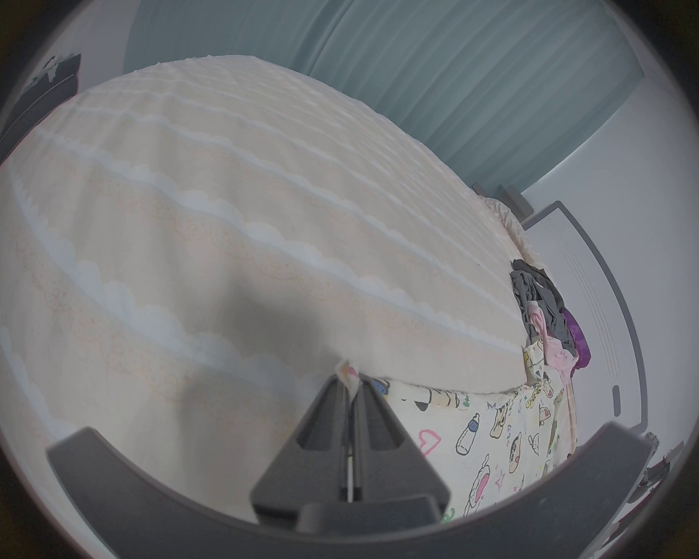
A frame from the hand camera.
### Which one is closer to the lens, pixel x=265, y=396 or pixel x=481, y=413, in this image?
Pixel x=265, y=396

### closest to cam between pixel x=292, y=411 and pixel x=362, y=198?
Pixel x=292, y=411

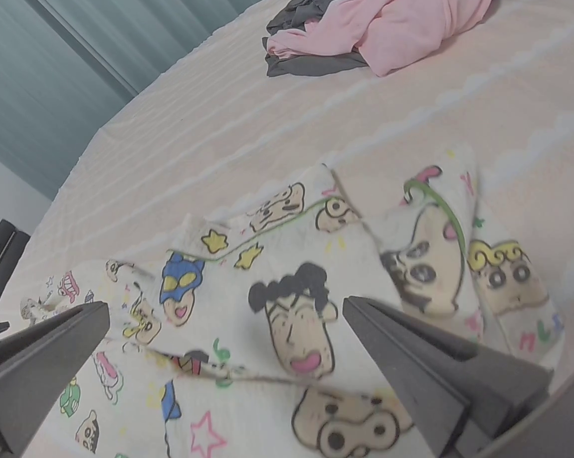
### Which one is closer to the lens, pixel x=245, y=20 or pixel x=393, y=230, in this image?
Pixel x=393, y=230

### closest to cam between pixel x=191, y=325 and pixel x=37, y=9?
Pixel x=191, y=325

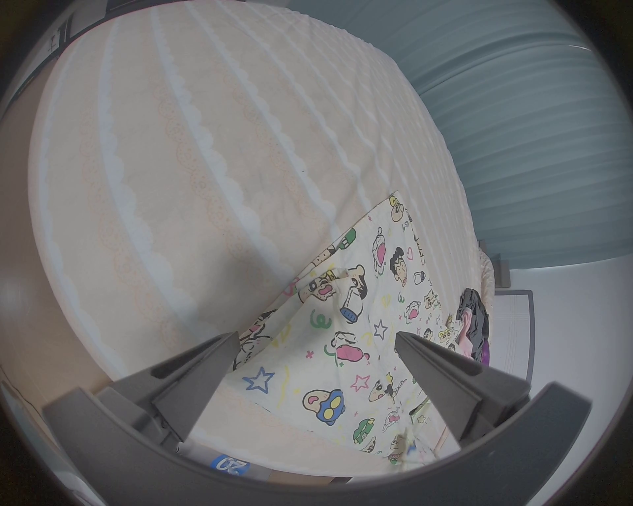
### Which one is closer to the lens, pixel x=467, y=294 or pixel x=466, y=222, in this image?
Pixel x=467, y=294

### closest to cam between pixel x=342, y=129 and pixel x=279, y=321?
Pixel x=279, y=321

